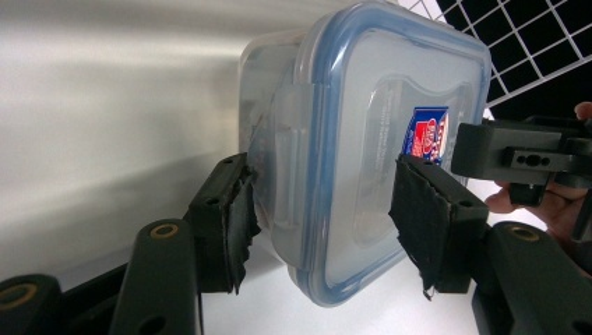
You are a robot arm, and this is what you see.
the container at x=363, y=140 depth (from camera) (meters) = 0.095
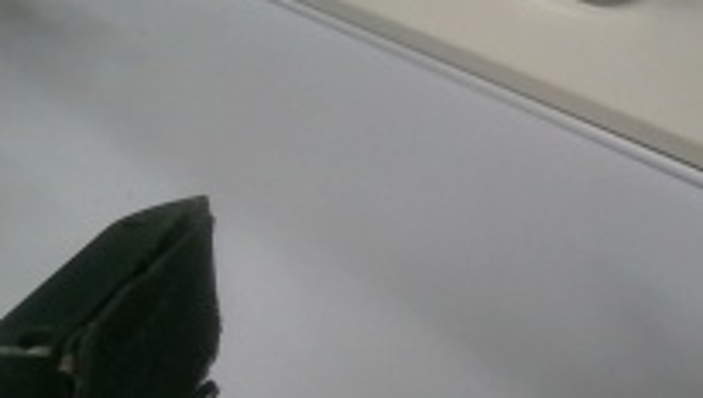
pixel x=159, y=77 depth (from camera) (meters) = 0.293
